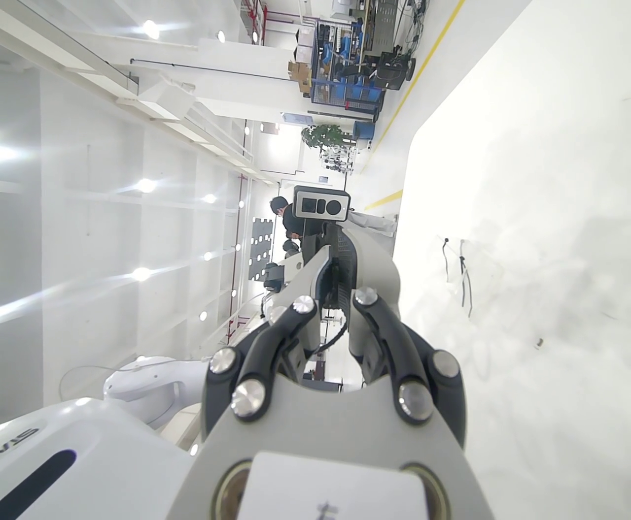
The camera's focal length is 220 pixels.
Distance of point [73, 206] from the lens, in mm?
3369 mm.
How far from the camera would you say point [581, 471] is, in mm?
That's 151 mm.
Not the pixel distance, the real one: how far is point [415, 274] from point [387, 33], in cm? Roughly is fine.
Best guess: 416 cm.
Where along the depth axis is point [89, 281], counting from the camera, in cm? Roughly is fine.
Its depth is about 356 cm.
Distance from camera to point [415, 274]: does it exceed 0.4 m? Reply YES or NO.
YES
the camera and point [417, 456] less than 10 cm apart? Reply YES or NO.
YES
